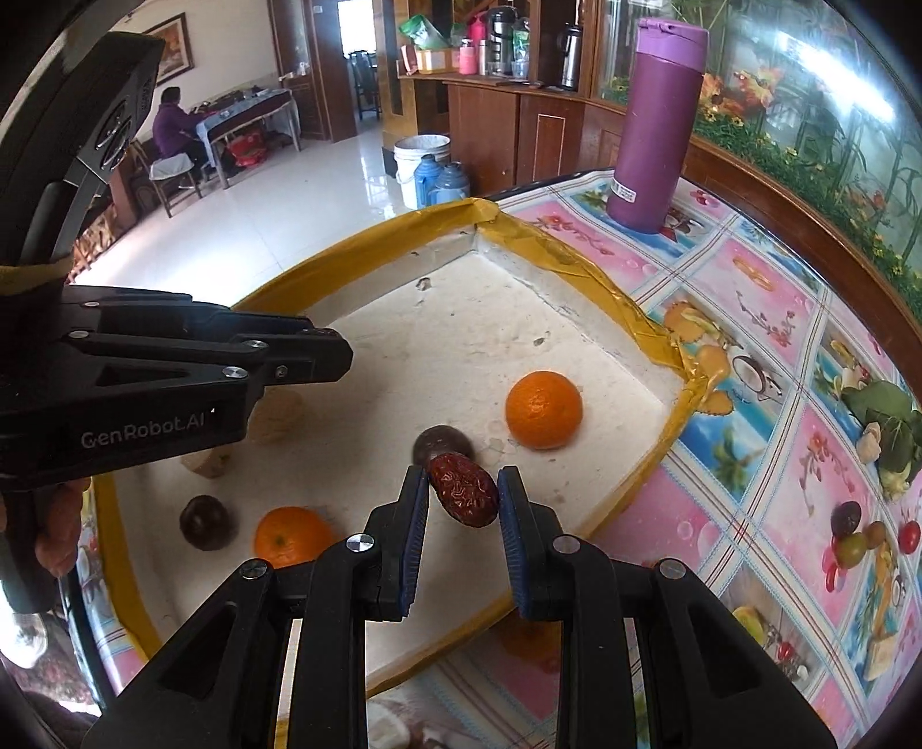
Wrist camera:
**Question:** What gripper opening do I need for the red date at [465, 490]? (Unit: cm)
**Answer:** 1.9

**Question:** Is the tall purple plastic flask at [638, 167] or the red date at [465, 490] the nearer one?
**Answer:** red date

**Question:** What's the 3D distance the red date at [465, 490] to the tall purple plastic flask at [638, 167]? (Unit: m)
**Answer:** 0.305

